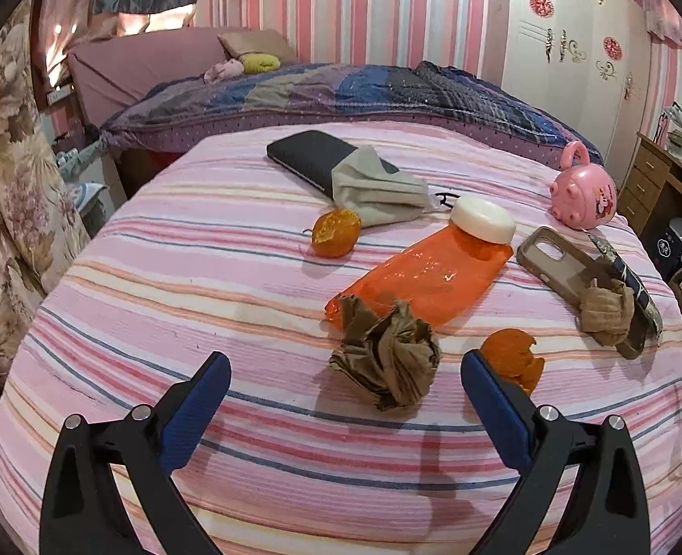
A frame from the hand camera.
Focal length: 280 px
Is there a grey cloth pouch in view?

yes

what is the distance from camera to the surface at (324, 62) minus the distance to the tan phone case located at (569, 268)
Not visible? Then just say "missing".

It's 192.6 cm deeper.

Locate a black flat case with one point. Not visible? Then just say "missing".

(317, 156)

The pink striped bed located at (207, 304) is less than 20 cm from camera, true? Not visible? Then just say "missing".

yes

